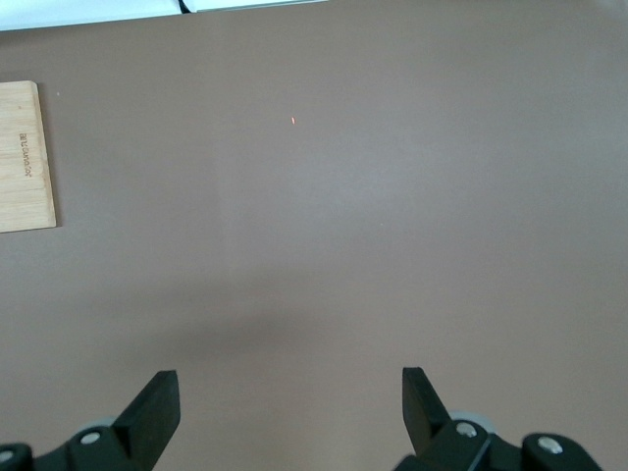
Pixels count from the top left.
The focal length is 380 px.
pixel <161, 82> camera distance: 63.2cm
pixel <506, 206> distance from viewpoint: 65.4cm
pixel <17, 384> distance from viewpoint: 63.9cm
pixel <579, 331> range from camera: 66.4cm
estimated 3D distance, pixel <452, 285> to pixel <161, 82>: 60.2cm
